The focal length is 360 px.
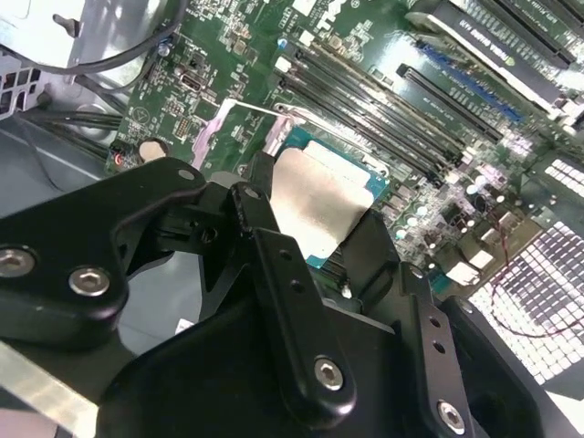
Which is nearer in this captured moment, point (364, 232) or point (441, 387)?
point (441, 387)

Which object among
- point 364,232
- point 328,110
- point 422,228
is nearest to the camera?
point 364,232

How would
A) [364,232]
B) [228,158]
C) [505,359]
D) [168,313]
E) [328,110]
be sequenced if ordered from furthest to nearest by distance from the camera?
[228,158] → [328,110] → [168,313] → [364,232] → [505,359]

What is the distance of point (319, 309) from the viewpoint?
0.247 feet

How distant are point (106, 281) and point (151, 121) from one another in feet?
0.766

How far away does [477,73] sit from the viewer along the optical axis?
19.4 cm

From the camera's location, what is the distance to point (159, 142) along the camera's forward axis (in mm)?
272

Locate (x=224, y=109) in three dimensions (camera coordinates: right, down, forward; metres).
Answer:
(-0.039, -0.064, 0.216)

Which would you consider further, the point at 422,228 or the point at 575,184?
the point at 422,228

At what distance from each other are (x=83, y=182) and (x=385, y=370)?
0.881 ft

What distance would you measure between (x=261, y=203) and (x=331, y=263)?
0.753 feet

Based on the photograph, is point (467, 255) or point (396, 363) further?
point (467, 255)

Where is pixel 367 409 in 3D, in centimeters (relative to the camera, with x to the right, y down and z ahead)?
(1.4, 3.6, 6.7)

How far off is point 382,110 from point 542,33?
4.25 inches

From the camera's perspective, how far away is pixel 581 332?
0.213 metres

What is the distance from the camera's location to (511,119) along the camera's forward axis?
262 millimetres

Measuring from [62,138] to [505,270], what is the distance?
37.1 cm

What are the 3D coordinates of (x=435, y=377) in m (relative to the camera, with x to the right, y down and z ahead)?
(0.030, 0.033, 0.074)

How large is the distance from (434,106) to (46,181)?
0.923 ft

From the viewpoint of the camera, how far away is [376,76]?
0.249m

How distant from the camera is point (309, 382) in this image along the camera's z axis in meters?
0.058

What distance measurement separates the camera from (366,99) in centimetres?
25.6

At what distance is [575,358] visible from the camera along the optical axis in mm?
210
